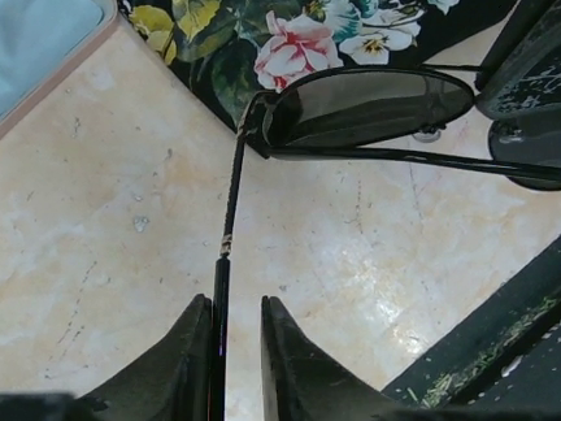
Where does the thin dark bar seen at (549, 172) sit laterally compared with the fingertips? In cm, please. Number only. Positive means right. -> 10.5
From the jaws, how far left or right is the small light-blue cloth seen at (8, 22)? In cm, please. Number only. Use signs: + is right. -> -12.6
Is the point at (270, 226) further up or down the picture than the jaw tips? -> up
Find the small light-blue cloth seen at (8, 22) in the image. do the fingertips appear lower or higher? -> lower
